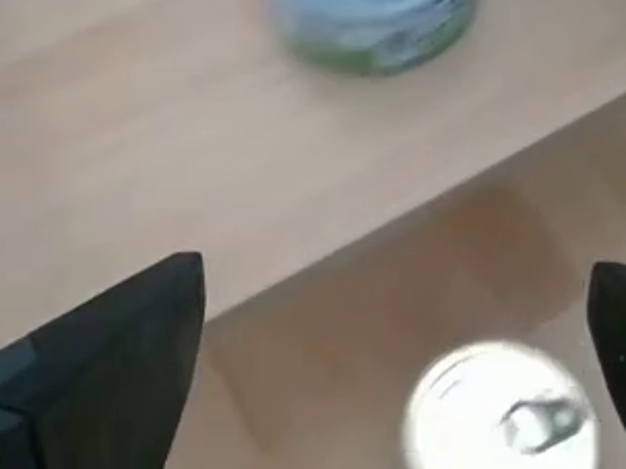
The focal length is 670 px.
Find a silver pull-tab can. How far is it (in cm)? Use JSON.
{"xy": [503, 436], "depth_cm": 29.0}
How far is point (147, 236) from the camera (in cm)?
23.3
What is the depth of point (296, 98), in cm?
25.5
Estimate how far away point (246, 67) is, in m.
0.266
